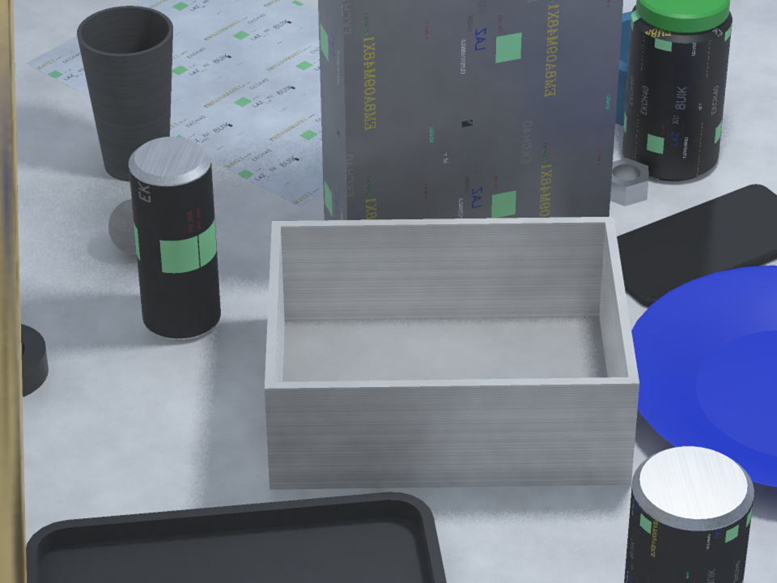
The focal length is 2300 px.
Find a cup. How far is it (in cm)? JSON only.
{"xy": [127, 79], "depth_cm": 162.2}
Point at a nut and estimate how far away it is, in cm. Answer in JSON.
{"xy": [629, 182], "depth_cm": 165.2}
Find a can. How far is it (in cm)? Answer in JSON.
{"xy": [176, 237], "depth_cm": 148.2}
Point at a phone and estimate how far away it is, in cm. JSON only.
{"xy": [699, 243], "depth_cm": 160.9}
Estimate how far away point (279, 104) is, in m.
1.766
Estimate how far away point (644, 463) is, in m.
1.260
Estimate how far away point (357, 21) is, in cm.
145.1
